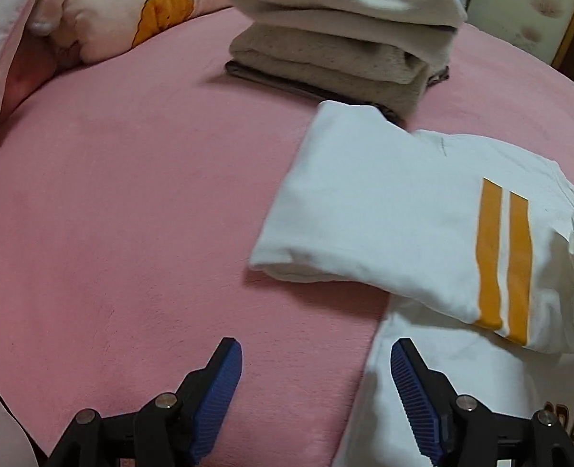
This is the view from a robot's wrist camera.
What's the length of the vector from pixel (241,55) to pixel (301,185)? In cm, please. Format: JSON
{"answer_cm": 24.0}
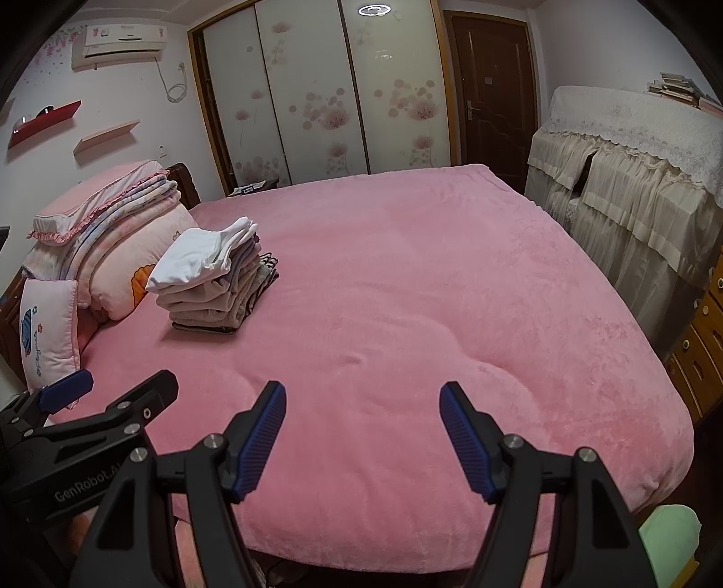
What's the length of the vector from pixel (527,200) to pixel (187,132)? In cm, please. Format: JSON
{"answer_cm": 243.6}
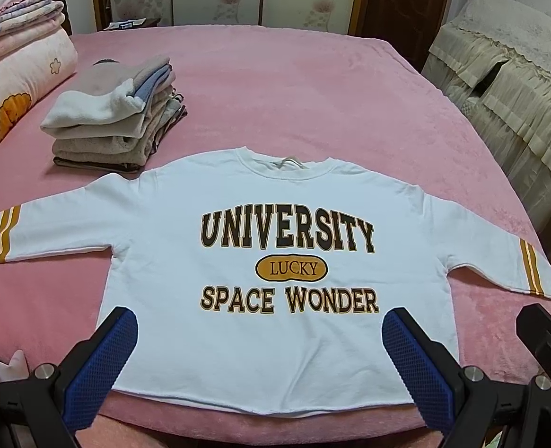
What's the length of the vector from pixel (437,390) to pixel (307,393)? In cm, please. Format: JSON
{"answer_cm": 26.7}
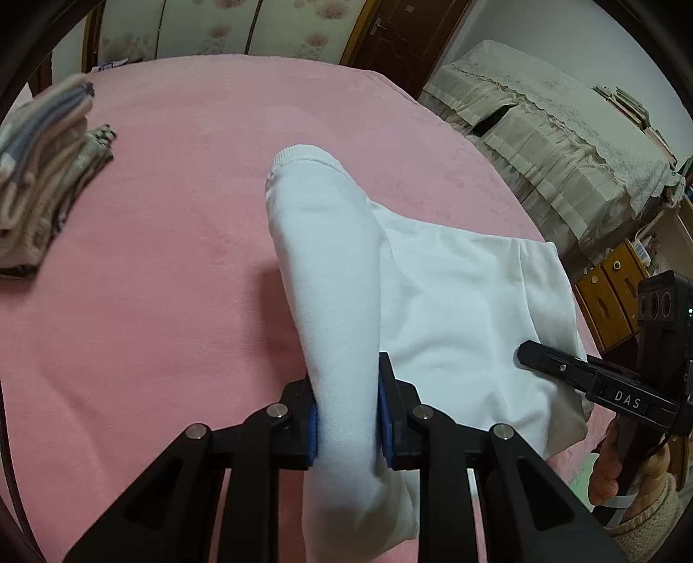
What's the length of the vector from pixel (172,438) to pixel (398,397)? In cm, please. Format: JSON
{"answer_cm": 15.7}
